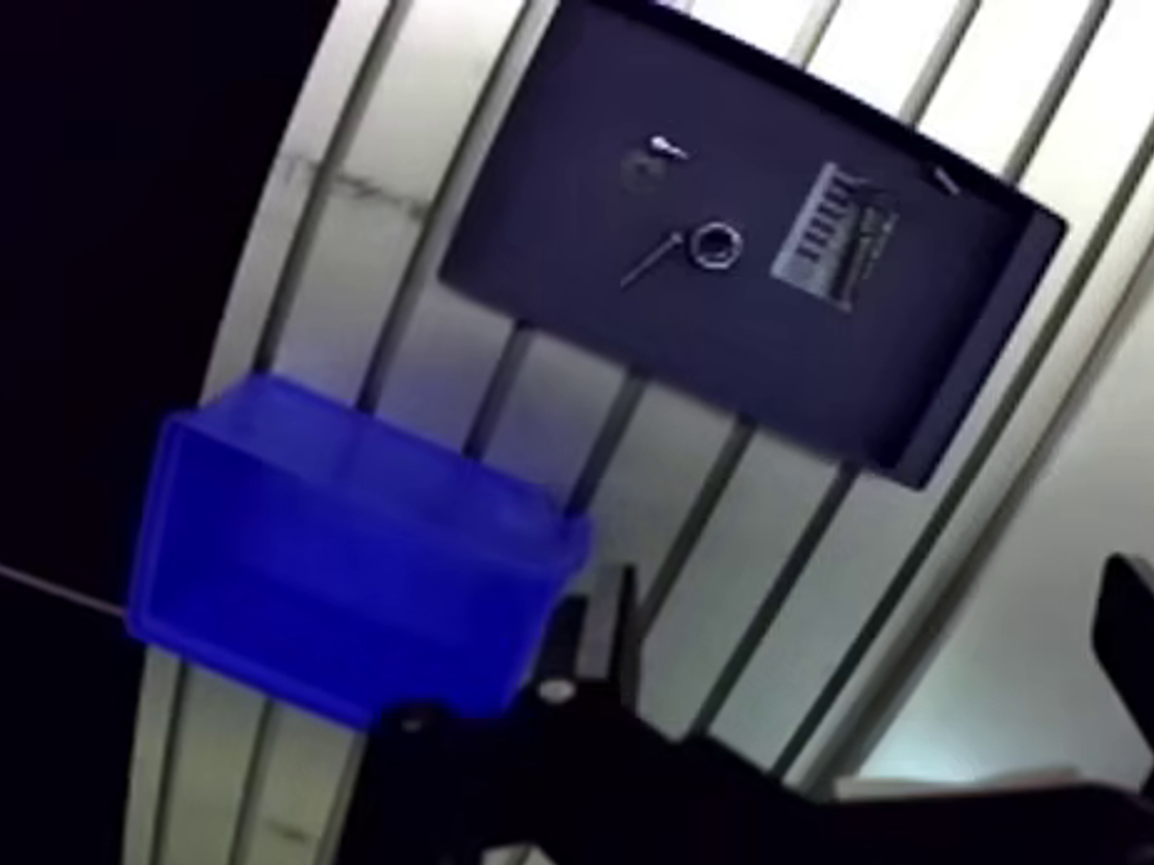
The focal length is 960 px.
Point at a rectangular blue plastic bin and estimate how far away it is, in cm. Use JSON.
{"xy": [360, 564], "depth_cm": 41.0}
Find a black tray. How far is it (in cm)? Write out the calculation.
Pixel: (853, 375)
Endpoints: (685, 388), (827, 85)
Size in the image = √((827 - 685)² + (388 - 85)²) = 335 px
True size ≈ 13.1 cm
Distance from the camera = focal length × true size / size in the image = 960 × 13.1 / 335 = 37.5 cm
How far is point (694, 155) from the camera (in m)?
0.349
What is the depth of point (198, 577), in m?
0.379
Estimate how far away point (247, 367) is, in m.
0.375
